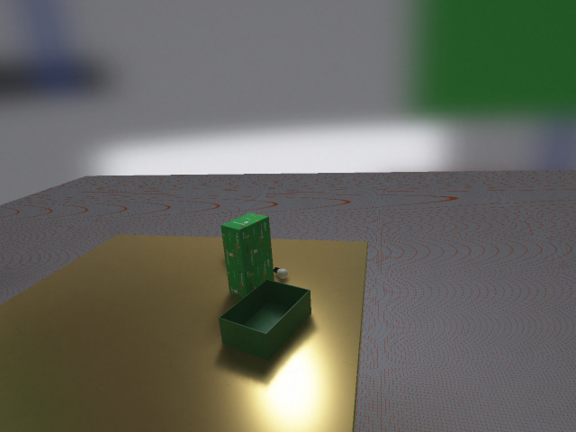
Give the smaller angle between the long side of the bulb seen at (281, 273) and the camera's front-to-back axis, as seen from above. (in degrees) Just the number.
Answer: 36
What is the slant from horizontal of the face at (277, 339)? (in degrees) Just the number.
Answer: 90
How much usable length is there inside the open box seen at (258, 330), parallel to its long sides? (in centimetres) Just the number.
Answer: 17.7
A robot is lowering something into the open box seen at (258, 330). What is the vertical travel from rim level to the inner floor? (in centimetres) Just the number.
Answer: 6.2
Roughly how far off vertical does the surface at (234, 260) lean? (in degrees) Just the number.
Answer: 0
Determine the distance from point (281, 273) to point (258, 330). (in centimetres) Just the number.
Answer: 31.9
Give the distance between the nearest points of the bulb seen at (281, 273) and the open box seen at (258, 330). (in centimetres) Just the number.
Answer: 10.9
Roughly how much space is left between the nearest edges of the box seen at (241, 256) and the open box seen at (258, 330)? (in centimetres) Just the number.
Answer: 5.5
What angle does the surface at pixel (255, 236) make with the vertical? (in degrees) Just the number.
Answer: 0
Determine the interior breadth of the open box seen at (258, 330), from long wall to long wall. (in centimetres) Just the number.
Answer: 11.8
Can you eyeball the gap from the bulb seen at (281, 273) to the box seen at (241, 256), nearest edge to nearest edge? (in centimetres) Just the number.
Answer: 1.5
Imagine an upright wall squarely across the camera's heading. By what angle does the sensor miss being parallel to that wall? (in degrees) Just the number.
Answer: 19
